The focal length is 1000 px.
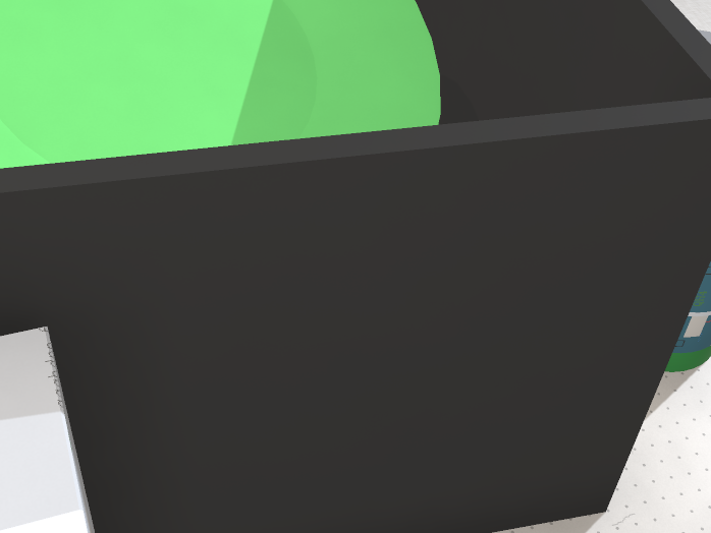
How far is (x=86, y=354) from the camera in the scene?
306 mm

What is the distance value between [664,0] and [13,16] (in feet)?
0.865

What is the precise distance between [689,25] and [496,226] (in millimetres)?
102

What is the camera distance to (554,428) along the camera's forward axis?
1.304 feet

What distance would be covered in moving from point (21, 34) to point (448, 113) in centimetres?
24.7

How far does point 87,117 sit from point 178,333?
139 millimetres

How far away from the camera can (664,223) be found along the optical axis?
1.073 feet

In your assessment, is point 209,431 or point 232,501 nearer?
point 209,431

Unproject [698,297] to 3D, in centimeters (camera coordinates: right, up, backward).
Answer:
(16.4, -1.5, -48.1)

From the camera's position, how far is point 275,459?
1.206ft

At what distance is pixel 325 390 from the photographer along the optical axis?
0.346m

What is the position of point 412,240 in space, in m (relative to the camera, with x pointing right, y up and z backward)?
(0.017, 0.008, -0.305)

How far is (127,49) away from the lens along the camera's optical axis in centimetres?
43.0

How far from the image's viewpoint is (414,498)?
409 mm

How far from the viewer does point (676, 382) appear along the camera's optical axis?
1.686 ft

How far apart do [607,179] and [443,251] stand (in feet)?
0.179

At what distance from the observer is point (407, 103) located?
0.446m

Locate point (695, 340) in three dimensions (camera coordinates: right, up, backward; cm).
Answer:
(17.0, -3.7, -50.3)

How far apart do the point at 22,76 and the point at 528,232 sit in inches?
8.78
